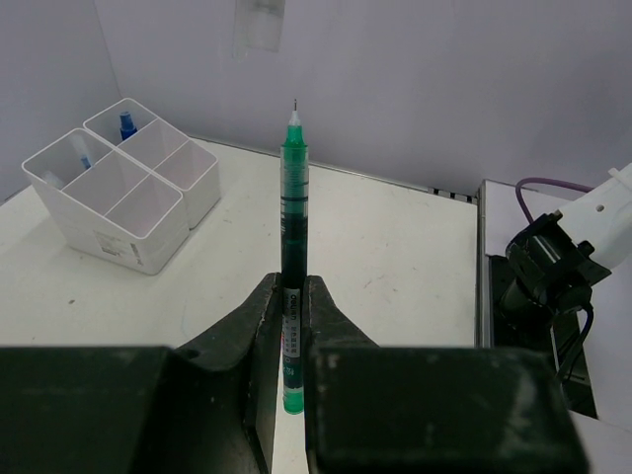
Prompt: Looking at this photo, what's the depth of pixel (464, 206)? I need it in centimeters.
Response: Approx. 65.1cm

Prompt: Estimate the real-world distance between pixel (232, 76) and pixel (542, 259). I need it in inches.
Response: Approx. 22.8in

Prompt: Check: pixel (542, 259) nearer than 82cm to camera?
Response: Yep

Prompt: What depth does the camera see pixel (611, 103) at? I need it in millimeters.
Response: Approx. 552mm

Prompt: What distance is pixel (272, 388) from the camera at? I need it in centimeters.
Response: Approx. 9.5cm

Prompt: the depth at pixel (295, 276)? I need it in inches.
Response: Approx. 5.3in

